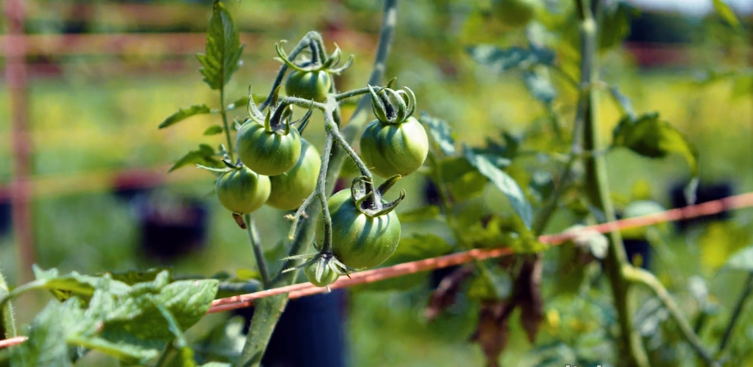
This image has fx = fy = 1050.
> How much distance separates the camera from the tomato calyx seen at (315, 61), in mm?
620 millimetres.
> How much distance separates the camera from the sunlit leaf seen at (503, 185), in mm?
673 millimetres.
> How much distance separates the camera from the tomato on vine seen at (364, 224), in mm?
560 millimetres.
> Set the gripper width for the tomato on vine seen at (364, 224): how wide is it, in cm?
4.7 centimetres.
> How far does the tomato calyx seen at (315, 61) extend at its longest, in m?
0.044 metres.
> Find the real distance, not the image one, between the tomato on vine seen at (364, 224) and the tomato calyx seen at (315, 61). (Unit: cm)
11.6 centimetres.
